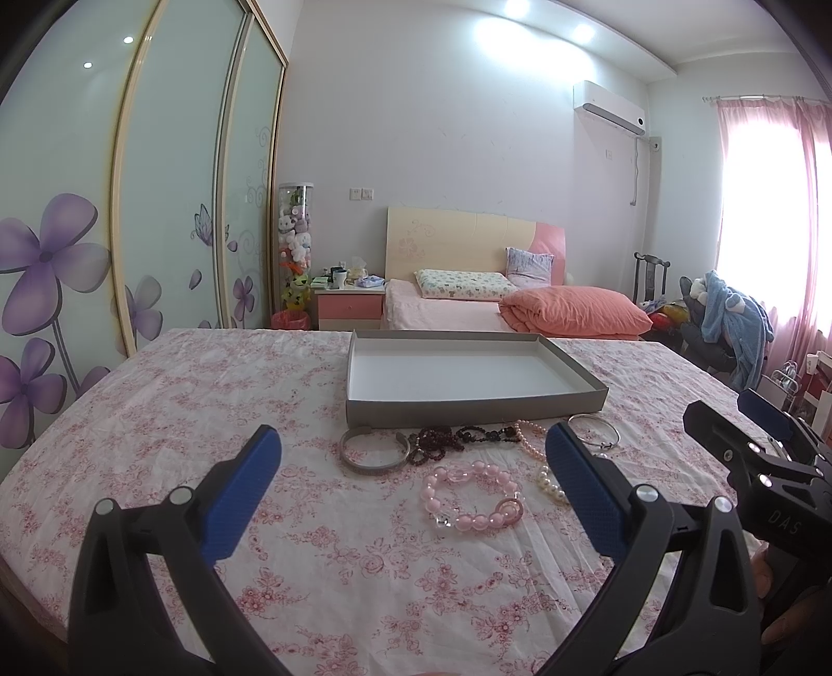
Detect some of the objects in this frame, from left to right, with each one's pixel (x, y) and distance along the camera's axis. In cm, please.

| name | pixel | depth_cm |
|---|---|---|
| pink nightstand | [350, 308] | 212.3 |
| green patterned pillow | [433, 284] | 203.1 |
| pink bead bracelet | [509, 510] | 22.8 |
| white pearl bracelet | [545, 480] | 25.8 |
| white air conditioner | [589, 96] | 189.2 |
| pink comforter | [594, 313] | 132.9 |

